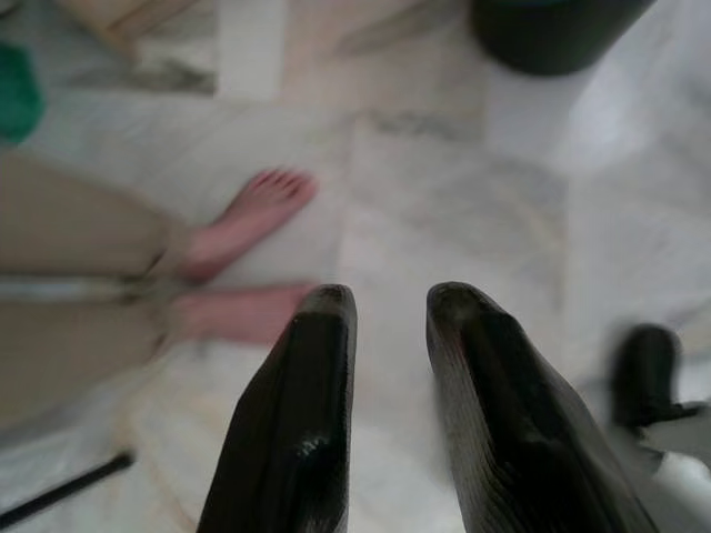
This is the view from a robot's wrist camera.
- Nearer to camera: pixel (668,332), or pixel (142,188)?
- pixel (668,332)
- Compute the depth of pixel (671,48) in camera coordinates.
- 0.693 m
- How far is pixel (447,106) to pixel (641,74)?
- 0.295 m
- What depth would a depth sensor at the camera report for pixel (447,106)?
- 0.746 m
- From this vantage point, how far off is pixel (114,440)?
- 0.729 m
